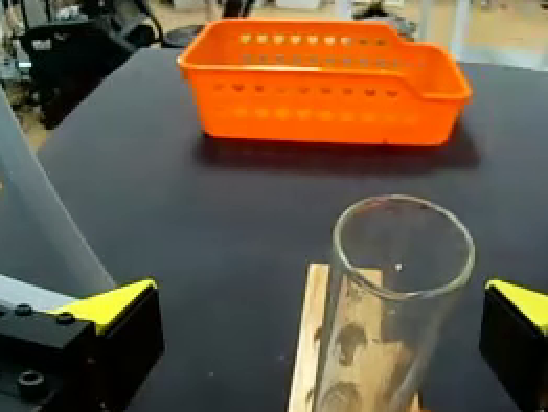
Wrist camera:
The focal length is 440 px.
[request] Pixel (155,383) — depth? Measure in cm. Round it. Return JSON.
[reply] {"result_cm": 26}
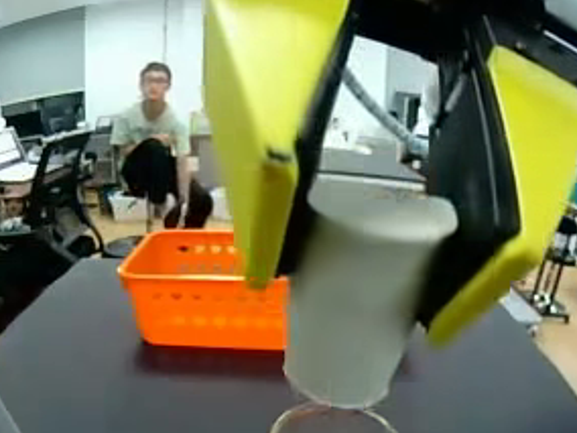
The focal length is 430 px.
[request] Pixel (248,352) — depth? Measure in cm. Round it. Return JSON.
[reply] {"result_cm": 44}
